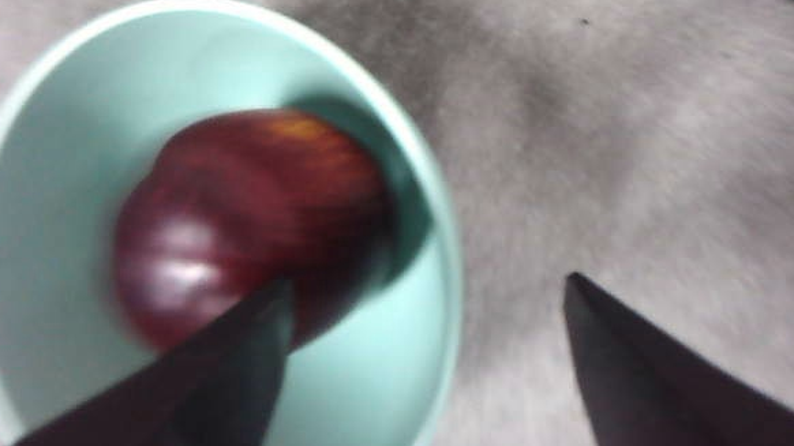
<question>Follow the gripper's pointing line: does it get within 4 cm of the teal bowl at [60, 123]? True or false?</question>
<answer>False.</answer>
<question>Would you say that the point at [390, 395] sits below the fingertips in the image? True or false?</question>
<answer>True.</answer>
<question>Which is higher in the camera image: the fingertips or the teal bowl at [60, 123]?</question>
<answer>The teal bowl at [60, 123].</answer>
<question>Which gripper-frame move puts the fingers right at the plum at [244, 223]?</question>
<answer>3.6 cm left / 1.5 cm up / 0.3 cm forward.</answer>
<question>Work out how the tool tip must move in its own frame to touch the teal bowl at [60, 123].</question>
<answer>8.3 cm left / 2.7 cm up / 2.8 cm forward.</answer>
